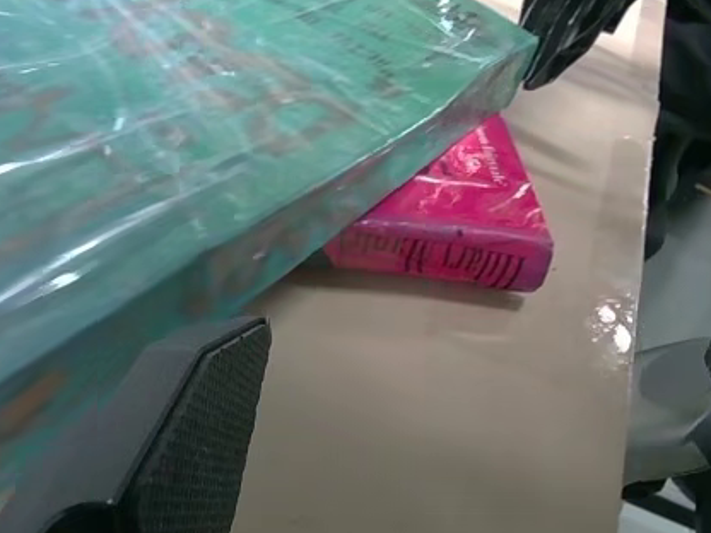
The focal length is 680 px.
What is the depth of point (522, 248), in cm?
21.2
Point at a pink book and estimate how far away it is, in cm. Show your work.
Location: (452, 224)
Endpoints: (408, 181), (492, 287)
Size in pixels = √((492 - 408)² + (287 - 181)²) = 135 px
True size ≈ 4.3 cm
Distance from the camera = focal length × true size / size in pixels = 680 × 4.3 / 135 = 21.7 cm
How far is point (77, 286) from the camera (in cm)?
12.4
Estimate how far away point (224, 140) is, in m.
0.167
